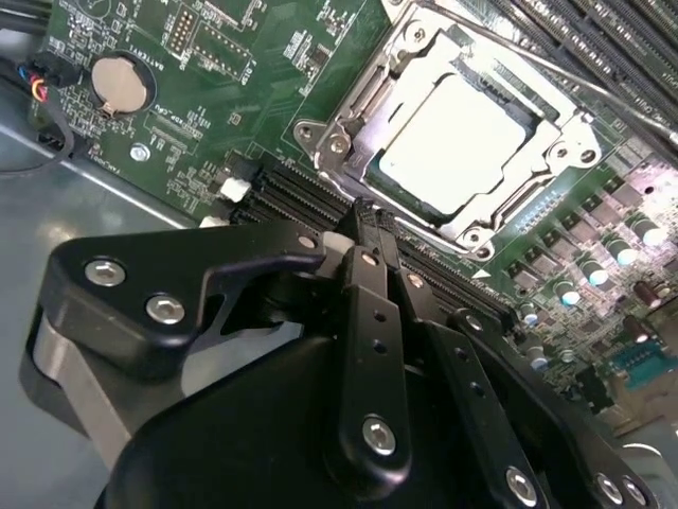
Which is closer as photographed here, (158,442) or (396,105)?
(158,442)

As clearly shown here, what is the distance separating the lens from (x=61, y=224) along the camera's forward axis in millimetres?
153

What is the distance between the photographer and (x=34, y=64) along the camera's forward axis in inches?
5.53

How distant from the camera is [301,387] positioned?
74 mm

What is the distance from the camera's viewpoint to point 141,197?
0.180 m

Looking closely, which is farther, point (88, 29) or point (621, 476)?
point (88, 29)

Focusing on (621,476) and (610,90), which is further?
(610,90)

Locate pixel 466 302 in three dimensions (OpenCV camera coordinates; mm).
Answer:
(62, 24, 202)

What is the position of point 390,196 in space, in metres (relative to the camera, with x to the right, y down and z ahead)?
(0.022, -0.023, 0.176)

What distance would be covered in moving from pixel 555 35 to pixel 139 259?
0.473ft

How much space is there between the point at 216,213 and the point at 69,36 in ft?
0.265

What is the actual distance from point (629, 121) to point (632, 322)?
4.02 inches

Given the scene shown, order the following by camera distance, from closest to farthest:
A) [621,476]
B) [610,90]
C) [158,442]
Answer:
[158,442]
[621,476]
[610,90]

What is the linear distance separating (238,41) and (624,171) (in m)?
0.154

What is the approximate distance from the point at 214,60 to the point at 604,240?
17.5 cm

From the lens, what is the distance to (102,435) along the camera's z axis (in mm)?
65

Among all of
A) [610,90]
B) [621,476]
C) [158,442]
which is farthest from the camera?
[610,90]

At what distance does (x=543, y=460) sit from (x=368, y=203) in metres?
0.100

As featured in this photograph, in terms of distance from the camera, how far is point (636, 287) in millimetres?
191

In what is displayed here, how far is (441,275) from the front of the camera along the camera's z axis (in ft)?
0.633

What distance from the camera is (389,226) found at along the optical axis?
0.499 feet

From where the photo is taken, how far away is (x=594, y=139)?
15.6cm

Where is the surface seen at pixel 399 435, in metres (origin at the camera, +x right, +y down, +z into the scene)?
(0.010, 0.028, 0.064)
